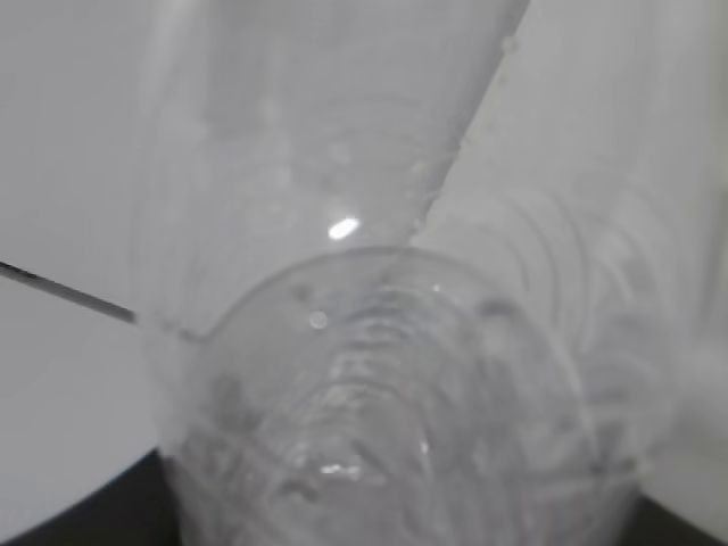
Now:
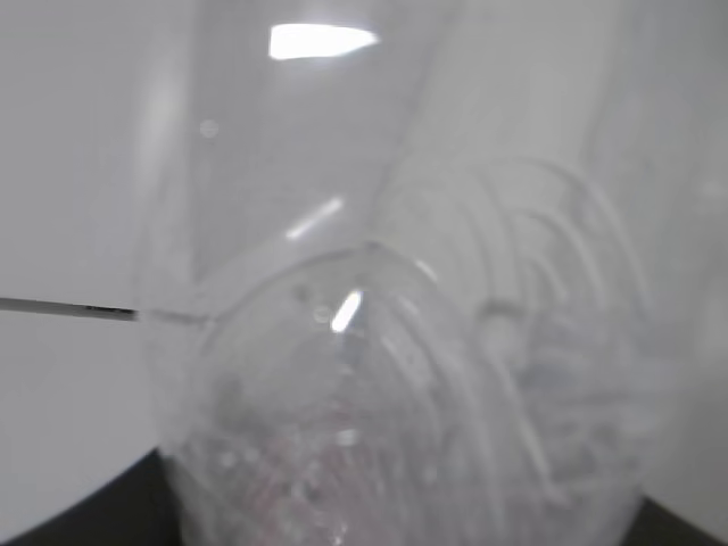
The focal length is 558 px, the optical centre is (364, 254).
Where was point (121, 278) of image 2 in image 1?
[14, 230]
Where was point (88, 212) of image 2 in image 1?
[3, 151]
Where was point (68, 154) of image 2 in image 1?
[5, 86]
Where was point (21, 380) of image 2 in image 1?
out of view
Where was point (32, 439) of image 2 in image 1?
out of view
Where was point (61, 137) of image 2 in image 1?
[4, 67]
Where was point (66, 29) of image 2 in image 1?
out of view
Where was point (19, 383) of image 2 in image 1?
out of view
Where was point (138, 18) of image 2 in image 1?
out of view
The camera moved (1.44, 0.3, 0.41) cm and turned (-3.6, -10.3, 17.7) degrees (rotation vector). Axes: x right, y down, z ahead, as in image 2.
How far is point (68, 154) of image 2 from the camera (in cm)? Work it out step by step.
Same point in image 1: (5, 86)
Lens distortion: small
Corrected for the turn = (5, 86) rotated by (3.6, 10.3, -17.7) degrees = (93, 160)
Shift in x = 93 - 68 = 25 px
Pixels from centre = 93 - 364 = -271 px
Depth = (focal length * move right - pixels from centre * move ahead) / shift = (558 * 1.44 - (-271) * 0.41) / 25 = (803.52 - (-111.11)) / 25 = 914.63 / 25 = 36.6 cm
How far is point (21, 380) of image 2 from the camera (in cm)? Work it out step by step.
Same point in image 1: out of view, so can't triangulate
Estimated depth ~ 37.3 cm
